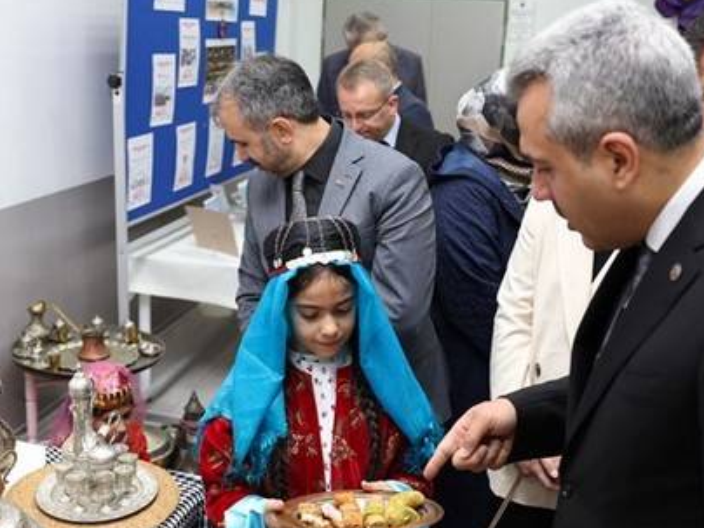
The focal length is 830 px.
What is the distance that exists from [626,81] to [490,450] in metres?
0.76

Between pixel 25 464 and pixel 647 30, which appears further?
pixel 25 464

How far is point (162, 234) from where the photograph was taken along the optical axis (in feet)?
12.5

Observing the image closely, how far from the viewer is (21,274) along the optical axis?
304cm

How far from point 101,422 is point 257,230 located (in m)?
0.69

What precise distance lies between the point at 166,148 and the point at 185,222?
1.86 ft

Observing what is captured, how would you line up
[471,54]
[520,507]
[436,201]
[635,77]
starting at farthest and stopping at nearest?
[471,54] → [436,201] → [520,507] → [635,77]

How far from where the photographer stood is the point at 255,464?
1.70m

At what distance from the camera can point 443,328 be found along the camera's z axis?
2.59 meters

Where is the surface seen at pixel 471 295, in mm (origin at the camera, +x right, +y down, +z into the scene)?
(356, 95, 2513)

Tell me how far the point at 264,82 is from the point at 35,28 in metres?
1.21

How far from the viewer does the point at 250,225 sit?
2433 mm

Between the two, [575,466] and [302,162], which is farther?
[302,162]

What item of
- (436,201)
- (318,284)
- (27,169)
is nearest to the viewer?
(318,284)

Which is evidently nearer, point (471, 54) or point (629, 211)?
point (629, 211)

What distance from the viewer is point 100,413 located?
2151 millimetres

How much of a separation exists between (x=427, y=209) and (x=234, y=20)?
234cm

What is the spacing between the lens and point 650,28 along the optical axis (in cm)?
108

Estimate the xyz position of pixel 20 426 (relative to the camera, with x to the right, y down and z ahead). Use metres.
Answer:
(-1.32, 0.64, 3.21)

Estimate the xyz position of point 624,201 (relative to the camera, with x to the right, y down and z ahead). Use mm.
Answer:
(357, -82, 1111)

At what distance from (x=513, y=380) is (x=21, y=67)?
6.71 feet

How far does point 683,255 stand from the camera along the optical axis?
106 cm

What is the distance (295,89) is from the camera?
2.28m
